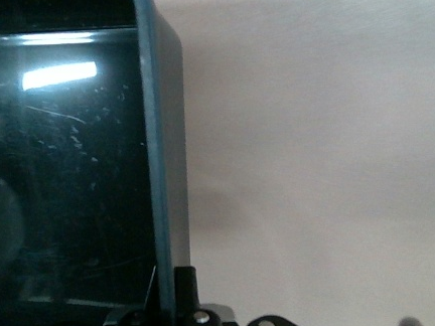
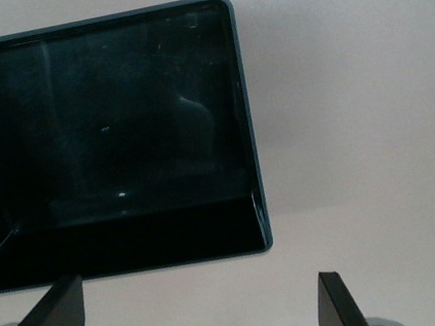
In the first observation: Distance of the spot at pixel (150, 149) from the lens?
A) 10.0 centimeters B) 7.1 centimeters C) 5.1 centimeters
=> A
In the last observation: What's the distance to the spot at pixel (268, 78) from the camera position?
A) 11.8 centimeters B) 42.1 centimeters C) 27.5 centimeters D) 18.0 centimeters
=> B
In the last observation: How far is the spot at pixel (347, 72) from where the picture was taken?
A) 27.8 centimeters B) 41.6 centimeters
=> B
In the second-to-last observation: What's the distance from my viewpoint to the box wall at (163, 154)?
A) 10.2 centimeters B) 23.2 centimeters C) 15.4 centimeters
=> A
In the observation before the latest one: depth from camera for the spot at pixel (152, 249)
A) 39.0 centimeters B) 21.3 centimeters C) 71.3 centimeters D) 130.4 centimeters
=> B
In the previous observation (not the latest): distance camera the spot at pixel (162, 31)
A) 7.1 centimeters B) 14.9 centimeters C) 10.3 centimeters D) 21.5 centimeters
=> C
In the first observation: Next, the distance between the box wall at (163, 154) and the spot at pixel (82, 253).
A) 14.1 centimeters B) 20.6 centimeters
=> A
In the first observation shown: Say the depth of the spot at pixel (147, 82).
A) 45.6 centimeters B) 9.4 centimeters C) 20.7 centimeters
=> B
